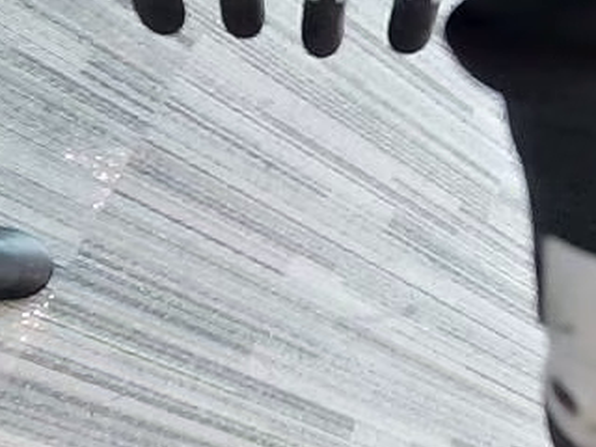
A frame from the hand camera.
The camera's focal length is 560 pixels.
Compute the depth of point <12, 118> in camera coordinates. (Unit: inches) Just the number.

20.6

What's the depth to point <211, 138>? (Unit: inches) Just the number.

23.4

So how far is point <13, 183> from point <462, 146>? (Unit: inches) Just the number.

20.7

